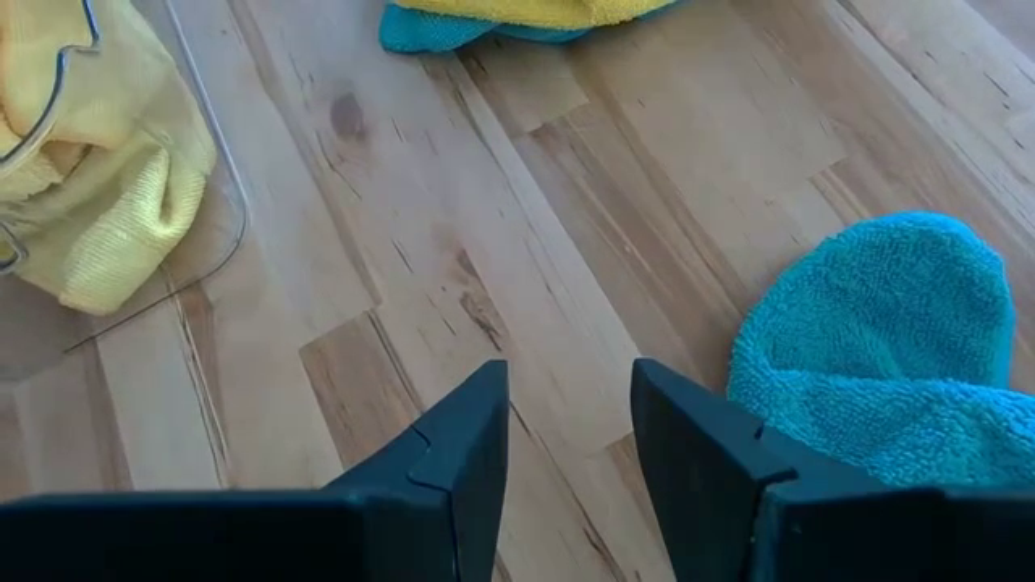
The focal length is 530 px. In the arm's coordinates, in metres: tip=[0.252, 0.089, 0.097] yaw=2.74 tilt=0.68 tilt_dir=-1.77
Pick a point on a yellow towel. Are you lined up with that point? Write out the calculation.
Yellow towel: at (102, 193)
Spot straight below the gripper: (596, 419)
Offset right in the image ≈ -0.227 m
Offset up in the image ≈ 0.102 m
Image right, in the arm's axes = (cos(yaw), sin(yaw)) = (cos(2.74), sin(2.74)) = (-0.920, 0.391)
Image up, in the arm's axes = (-sin(yaw), cos(yaw)) = (-0.391, -0.920)
Move = offset right × image right + offset up × image up = -0.227 × (-0.920, 0.391) + 0.102 × (-0.391, -0.920) = (0.169, -0.183) m
Target = tip + move = (0.252, 0.089) + (0.169, -0.183) = (0.421, -0.094) m
Distance to move = √(0.169² + (-0.183)²) = 0.249 m
Lined up (within 0.02 m)? 0.249 ≥ 0.02, so no
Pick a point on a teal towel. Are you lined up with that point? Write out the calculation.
Teal towel: at (870, 364)
Spot straight below the gripper: (596, 419)
Offset right in the image ≈ 0.107 m
Offset up in the image ≈ 0.020 m
Image right, in the arm's axes = (cos(yaw), sin(yaw)) = (cos(2.74), sin(2.74)) = (-0.920, 0.391)
Image up, in the arm's axes = (-sin(yaw), cos(yaw)) = (-0.391, -0.920)
Move = offset right × image right + offset up × image up = 0.107 × (-0.920, 0.391) + 0.020 × (-0.391, -0.920) = (-0.106, 0.023) m
Target = tip + move = (0.252, 0.089) + (-0.106, 0.023) = (0.146, 0.112) m
Distance to move = √((-0.106)² + 0.023²) = 0.108 m
Lined up (within 0.02 m)? 0.108 ≥ 0.02, so no
